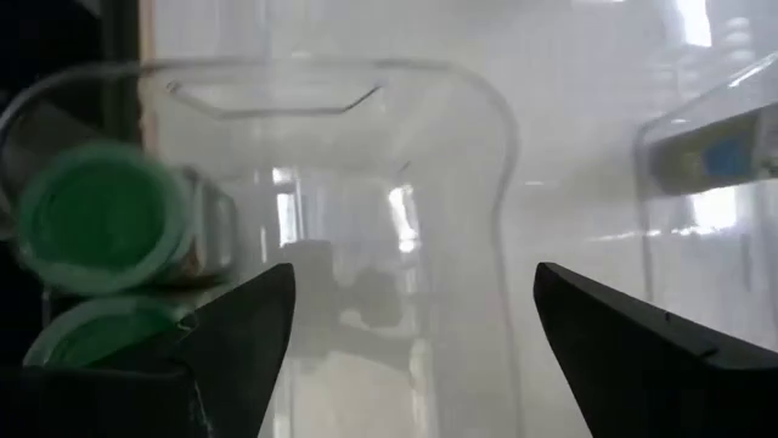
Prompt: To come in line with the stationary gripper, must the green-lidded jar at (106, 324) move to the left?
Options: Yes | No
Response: No

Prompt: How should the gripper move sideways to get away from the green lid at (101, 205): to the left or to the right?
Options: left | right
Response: right

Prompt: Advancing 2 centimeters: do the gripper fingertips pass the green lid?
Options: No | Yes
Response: Yes

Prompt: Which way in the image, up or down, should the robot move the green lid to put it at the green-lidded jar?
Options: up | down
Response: down

